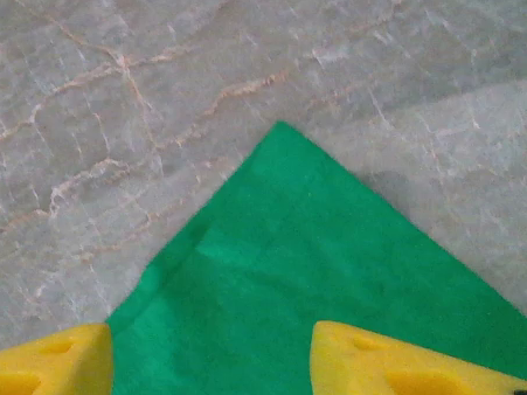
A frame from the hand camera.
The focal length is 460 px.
what's the side-to-side gap from the fingers to the green cloth at (293, 245)
Right by 0.030m
In the approach direction, what's the distance between the fingertips and the green cloth at (293, 245)?
About 0.066m
